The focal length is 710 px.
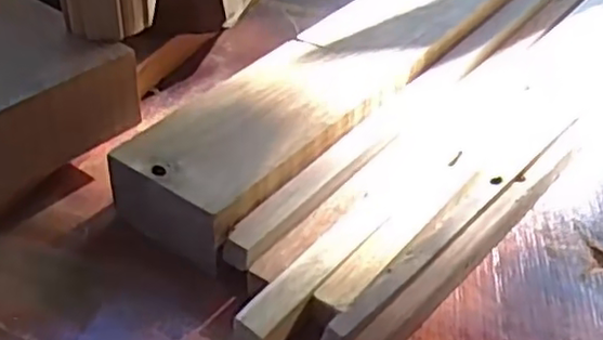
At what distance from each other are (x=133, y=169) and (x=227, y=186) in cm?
3.8

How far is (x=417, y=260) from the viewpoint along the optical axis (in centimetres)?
25.4

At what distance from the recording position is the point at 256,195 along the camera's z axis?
0.269 metres

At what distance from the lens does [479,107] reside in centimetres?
34.6

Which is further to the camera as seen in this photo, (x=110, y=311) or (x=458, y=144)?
(x=458, y=144)

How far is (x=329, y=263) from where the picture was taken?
0.855ft

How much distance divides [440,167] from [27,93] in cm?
17.1

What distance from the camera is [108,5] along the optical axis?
0.953ft

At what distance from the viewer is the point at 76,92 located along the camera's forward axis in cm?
28.2

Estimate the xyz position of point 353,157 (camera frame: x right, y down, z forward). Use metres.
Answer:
(0.022, -0.005, 0.303)

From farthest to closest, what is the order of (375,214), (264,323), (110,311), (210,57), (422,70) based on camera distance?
(210,57), (422,70), (375,214), (110,311), (264,323)

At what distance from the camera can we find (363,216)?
0.940 feet

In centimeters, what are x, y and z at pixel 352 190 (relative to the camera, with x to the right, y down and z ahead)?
(2.1, 0.8, 29.5)

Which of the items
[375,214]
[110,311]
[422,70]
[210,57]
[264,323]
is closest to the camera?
[264,323]

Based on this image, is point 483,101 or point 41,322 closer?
point 41,322

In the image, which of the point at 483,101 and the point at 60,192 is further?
the point at 483,101

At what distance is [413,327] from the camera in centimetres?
25.4

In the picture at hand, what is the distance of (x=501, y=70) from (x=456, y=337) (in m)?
0.170

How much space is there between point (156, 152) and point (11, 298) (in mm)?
76

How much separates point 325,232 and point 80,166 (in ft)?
0.400

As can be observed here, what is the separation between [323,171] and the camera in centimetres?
29.3

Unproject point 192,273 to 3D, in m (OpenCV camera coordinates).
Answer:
(-0.042, 0.040, 0.273)

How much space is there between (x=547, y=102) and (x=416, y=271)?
5.85 inches
